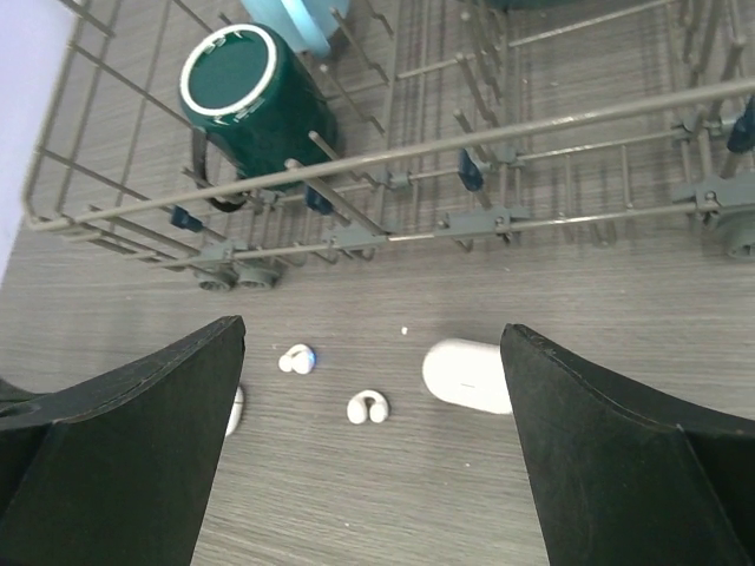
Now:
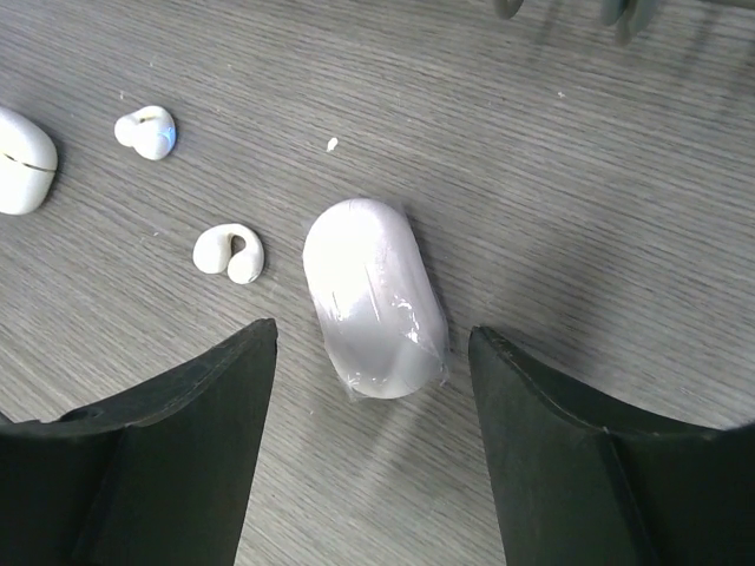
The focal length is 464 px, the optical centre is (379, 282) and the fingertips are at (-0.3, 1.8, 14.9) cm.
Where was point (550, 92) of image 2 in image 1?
[502, 270]
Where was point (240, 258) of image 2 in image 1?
[375, 407]
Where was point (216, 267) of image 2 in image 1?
[362, 417]
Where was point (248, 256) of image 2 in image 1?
[379, 404]
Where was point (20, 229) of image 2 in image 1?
[223, 448]
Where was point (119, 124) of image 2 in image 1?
[281, 361]
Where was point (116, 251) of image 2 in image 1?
[292, 436]
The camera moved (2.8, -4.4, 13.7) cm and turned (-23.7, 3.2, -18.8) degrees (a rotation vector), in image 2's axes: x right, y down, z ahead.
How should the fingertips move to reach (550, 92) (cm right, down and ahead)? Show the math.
Same point in image 1: (502, 270)
Lens distortion: small
Without the rotation = (502, 270) rotated by (23.7, -3.2, 18.8) degrees = (514, 111)
Shift in x = 514 − 550 = -36 px
Pixels from centre = 514 − 379 = 135 px
Depth = (focal length × move right − pixels from centre × move ahead) ÷ shift = (464 × 2.8 − 135 × 13.7) ÷ (-36) = (1299.2 − 1849.5) ÷ (-36) = -550.3 ÷ (-36) = 15.3 cm
Right of the camera = (x − centre x) × depth ÷ focal length = (550 − 379) × 15.3 ÷ 464 = 5.6 cm
Down from the camera = (y − centre y) × depth ÷ focal length = (92 − 282) × 15.3 ÷ 464 = -6.3 cm
From the fingertips = (right, down, depth) − fingertips = (5.6, -6.3, 15.3) − (-0.3, 1.8, 14.9) = (5.9, -8.1, 0.4) cm
Between the fingers? no
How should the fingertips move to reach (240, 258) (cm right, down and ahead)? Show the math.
Same point in image 1: (375, 407)
Lens distortion: small
Without the rotation = (375, 407) rotated by (23.7, -3.2, 18.8) degrees = (341, 203)
Shift in x = 341 − 240 = 101 px
Pixels from centre = 341 − 379 = -38 px
Depth = (focal length × move right − pixels from centre × move ahead) ÷ shift = (464 × 2.8 − (-38) × 13.7) ÷ 101 = (1299.2 − (-520.6)) ÷ 101 = 1819.8 ÷ 101 = 18.0 cm
Right of the camera = (x − centre x) × depth ÷ focal length = (240 − 379) × 18.0 ÷ 464 = -5.4 cm
Down from the camera = (y − centre y) × depth ÷ focal length = (258 − 282) × 18.0 ÷ 464 = -0.9 cm
From the fingertips = (right, down, depth) − fingertips = (-5.4, -0.9, 18.0) − (-0.3, 1.8, 14.9) = (-5.1, -2.7, 3.1) cm
Between the fingers? no
